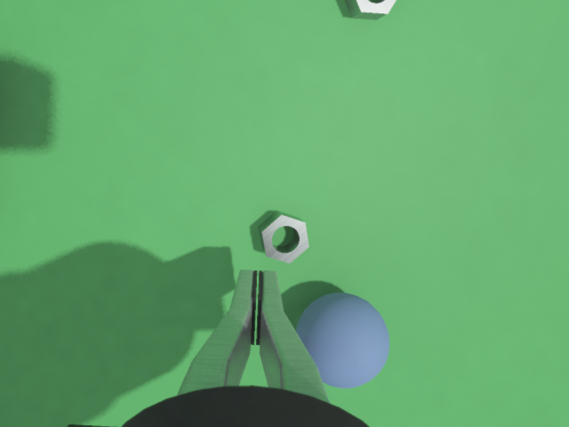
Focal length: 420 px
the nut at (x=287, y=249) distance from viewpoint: 7.3 inches.
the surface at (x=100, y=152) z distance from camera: 6.5 inches.
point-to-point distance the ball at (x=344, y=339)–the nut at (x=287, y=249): 1.8 inches.
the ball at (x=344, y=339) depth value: 6.5 inches.
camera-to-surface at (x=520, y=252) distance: 8.7 inches.
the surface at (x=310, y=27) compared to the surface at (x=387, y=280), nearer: The surface at (x=310, y=27).
